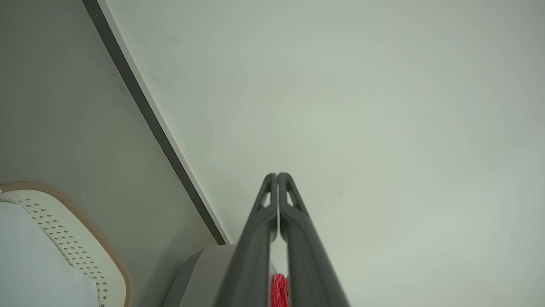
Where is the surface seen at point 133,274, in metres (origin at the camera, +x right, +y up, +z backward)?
(-0.383, -0.306, -0.552)

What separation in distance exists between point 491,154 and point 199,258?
3.363 feet

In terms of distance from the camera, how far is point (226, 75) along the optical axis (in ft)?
1.911

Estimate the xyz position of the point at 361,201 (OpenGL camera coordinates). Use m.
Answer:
(0.348, -0.149, -0.804)

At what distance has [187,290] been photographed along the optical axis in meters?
0.591

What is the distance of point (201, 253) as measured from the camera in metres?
0.697

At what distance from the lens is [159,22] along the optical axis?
0.518m

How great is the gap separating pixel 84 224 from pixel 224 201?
0.554 meters

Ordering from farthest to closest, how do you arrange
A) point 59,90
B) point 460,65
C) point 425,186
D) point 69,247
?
point 425,186
point 460,65
point 59,90
point 69,247

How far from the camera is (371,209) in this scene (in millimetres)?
824

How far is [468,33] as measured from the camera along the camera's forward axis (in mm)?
480

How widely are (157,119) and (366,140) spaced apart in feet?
2.212

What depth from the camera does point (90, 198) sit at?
0.479 meters

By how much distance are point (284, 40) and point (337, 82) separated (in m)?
0.182

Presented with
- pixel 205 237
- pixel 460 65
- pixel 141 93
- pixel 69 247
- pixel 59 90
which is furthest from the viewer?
pixel 205 237

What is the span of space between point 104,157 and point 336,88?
65.2cm

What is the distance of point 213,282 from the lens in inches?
23.19

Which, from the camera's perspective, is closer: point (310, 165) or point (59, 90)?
point (59, 90)

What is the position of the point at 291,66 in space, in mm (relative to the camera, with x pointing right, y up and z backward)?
(53, 261, -559)

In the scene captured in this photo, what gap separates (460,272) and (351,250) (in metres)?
0.617

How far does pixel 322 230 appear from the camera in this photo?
0.910 meters

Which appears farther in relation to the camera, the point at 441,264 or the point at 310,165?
the point at 441,264

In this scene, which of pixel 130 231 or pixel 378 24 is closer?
pixel 378 24
